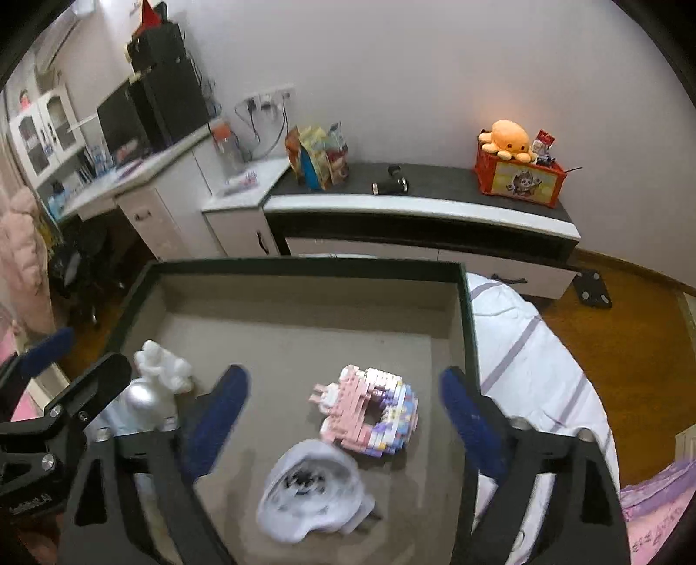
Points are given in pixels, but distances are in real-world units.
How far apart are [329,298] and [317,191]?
83.9 centimetres

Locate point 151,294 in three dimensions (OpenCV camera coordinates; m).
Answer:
(-0.193, -0.004, 0.220)

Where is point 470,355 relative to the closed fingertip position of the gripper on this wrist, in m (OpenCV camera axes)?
(0.068, -0.005, 0.003)

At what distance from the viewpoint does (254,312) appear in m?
0.228

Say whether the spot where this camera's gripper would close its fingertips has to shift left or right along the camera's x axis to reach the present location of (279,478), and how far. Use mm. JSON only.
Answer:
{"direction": "left", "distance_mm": 31}

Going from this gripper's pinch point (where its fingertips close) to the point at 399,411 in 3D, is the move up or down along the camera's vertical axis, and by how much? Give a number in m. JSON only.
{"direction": "down", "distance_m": 0.028}

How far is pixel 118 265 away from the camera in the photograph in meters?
1.583

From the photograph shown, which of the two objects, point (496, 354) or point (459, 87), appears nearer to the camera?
point (496, 354)

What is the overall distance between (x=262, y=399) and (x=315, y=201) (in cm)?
83.3

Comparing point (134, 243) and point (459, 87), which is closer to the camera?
point (459, 87)

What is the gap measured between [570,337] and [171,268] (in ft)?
4.303

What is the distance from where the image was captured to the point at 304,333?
0.211m

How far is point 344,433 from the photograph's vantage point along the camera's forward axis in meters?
0.137

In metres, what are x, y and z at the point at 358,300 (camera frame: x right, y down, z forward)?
(0.012, 0.002, 0.203)

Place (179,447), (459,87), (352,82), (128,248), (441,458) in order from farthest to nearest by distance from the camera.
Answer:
(128,248)
(352,82)
(459,87)
(441,458)
(179,447)

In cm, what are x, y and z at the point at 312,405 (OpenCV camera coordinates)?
(-2.1, 7.5, 17.5)

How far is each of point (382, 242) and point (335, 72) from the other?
71.0 cm

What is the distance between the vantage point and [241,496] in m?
0.137

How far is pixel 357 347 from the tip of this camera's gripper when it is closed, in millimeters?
69

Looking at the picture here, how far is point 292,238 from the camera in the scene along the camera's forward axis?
1.017m

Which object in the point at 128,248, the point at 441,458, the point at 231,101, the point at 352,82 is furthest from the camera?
the point at 128,248

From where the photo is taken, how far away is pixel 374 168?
100.7cm

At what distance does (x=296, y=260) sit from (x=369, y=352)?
0.282 feet

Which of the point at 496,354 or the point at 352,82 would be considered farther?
the point at 352,82

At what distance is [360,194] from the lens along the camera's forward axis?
890 mm

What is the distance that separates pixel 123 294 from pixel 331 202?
1634 millimetres

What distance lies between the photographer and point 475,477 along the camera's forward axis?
0.297ft
